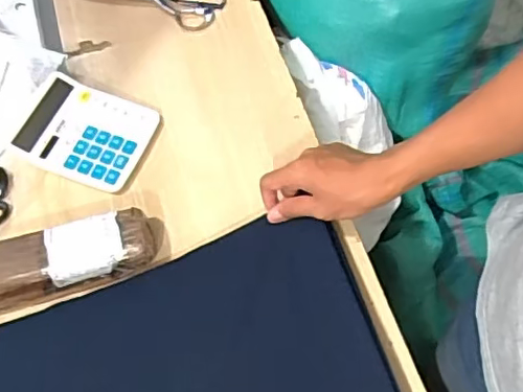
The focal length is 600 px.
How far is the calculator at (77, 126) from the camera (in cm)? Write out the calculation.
Edges: (30, 111), (144, 157)
Physical size ≈ 15.0 cm
Apparent size = √((144 - 30)² + (157 - 111)²) = 123 px
Distance = focal length × physical size / apparent size = 600 × 15.0 / 123 = 73.2 cm
